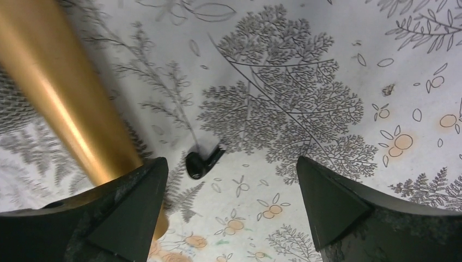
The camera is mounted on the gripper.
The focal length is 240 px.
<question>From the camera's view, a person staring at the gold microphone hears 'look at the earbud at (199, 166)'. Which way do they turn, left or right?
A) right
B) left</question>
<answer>A</answer>
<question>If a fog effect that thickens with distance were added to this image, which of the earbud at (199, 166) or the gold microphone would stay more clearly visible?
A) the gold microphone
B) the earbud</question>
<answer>A</answer>
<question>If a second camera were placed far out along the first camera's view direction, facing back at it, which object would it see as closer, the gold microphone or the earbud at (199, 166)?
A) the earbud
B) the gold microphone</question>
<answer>A</answer>
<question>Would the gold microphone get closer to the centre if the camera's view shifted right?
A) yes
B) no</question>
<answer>B</answer>
